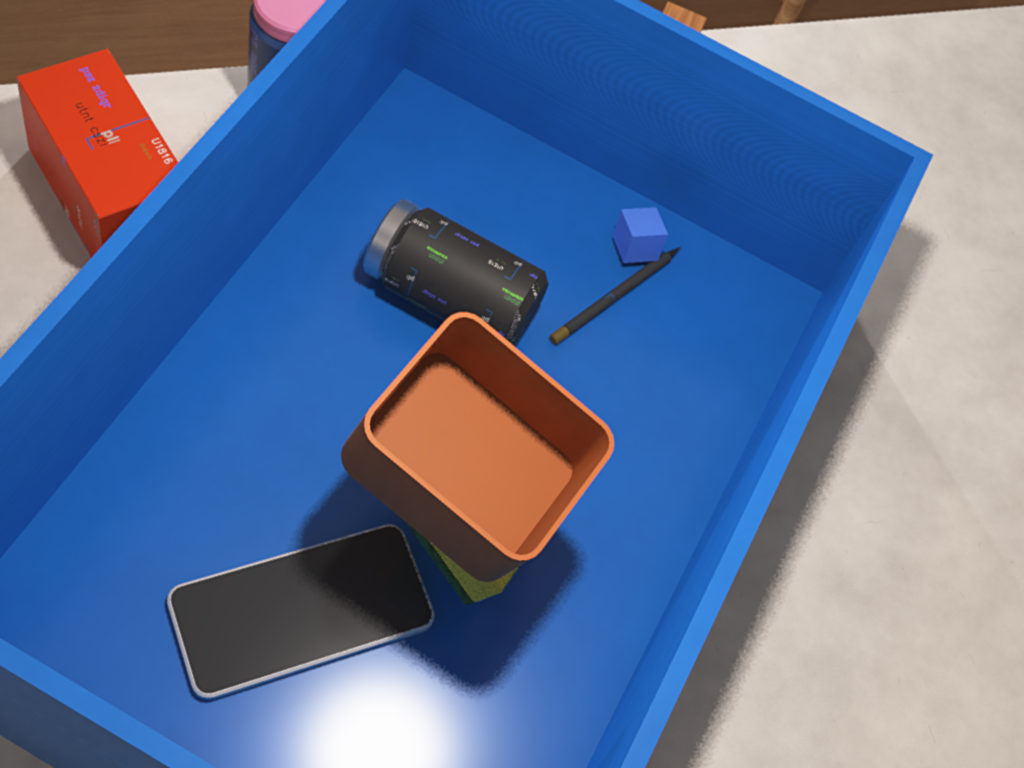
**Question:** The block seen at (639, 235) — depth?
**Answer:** 40.4 inches

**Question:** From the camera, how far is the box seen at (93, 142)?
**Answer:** 36.6 inches

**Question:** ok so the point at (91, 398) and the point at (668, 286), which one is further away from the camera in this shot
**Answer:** the point at (668, 286)

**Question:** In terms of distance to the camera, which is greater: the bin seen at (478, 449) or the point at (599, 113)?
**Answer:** the point at (599, 113)

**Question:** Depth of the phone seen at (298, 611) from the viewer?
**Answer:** 34.1 inches

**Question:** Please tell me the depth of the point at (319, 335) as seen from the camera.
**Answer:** 38.4 inches

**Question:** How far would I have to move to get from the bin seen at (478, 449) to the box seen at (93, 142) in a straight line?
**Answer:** 13.5 inches

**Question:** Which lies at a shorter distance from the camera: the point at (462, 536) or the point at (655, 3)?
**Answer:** the point at (462, 536)

